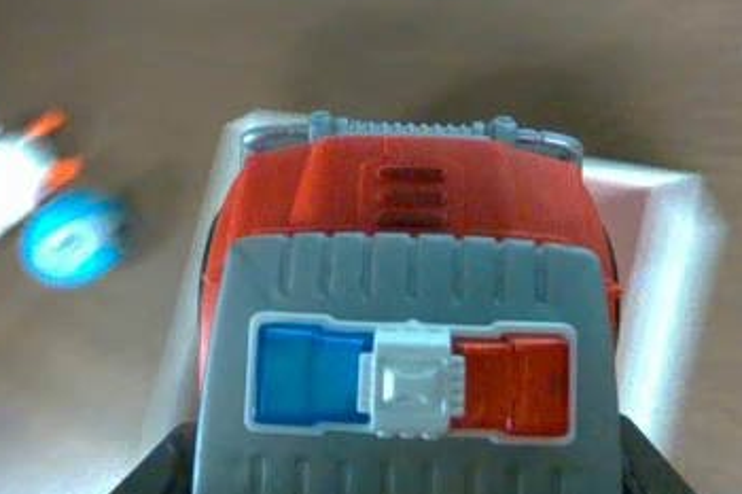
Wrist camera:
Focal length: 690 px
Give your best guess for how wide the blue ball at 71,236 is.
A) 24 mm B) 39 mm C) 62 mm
C
